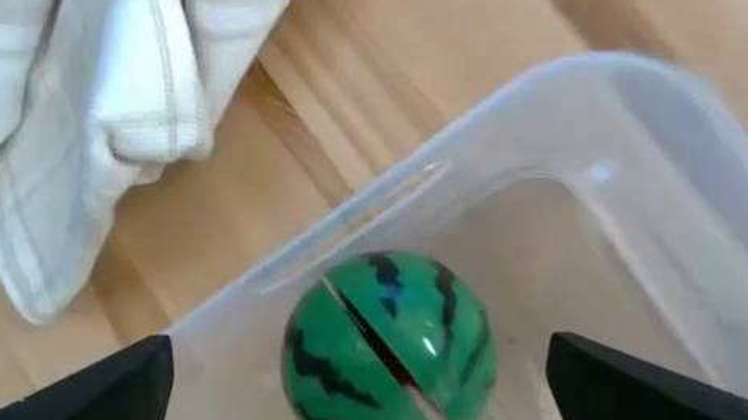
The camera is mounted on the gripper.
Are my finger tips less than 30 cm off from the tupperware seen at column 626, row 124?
Yep.

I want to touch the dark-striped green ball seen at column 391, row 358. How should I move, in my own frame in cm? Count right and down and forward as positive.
(+0.7, +0.9, +1.4)

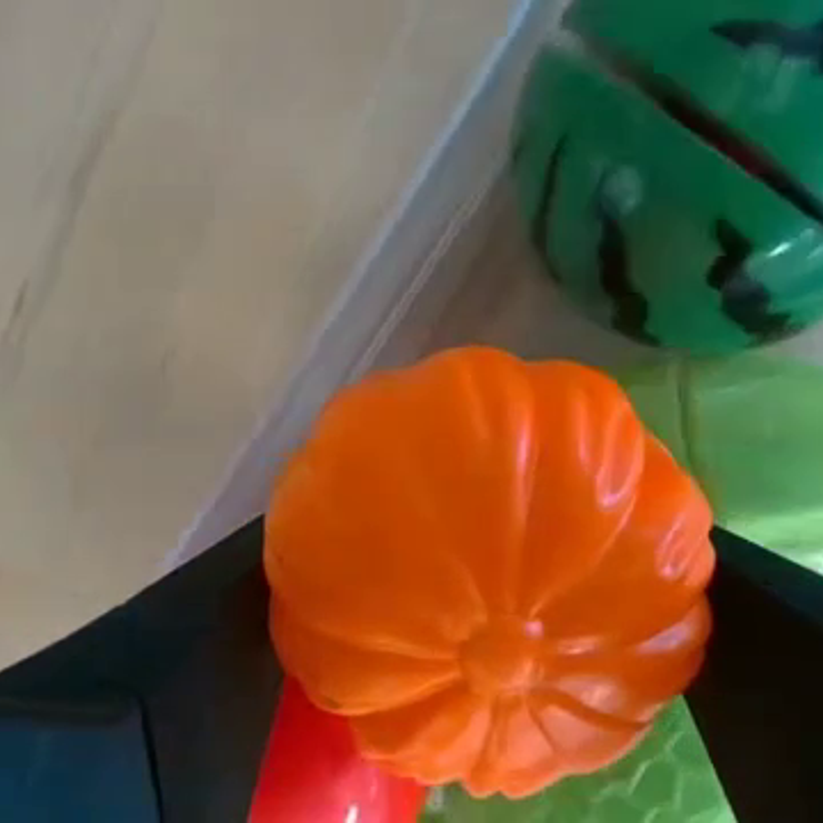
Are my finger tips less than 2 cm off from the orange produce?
Nope.

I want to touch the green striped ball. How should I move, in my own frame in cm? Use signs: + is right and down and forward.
(+3.3, -5.3, +0.7)

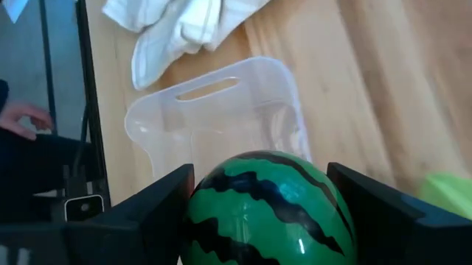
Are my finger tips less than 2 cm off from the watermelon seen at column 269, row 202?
Nope.

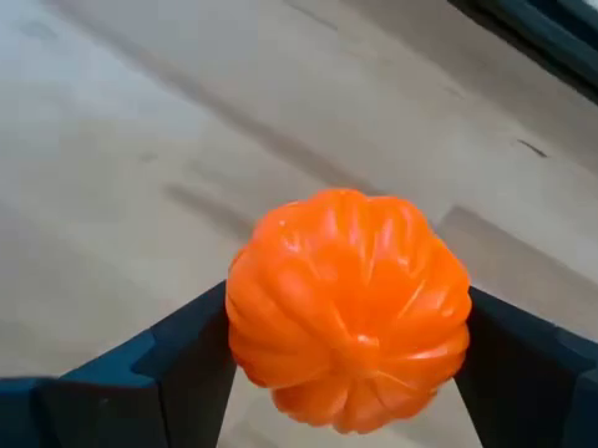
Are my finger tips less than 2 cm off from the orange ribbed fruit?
Nope.

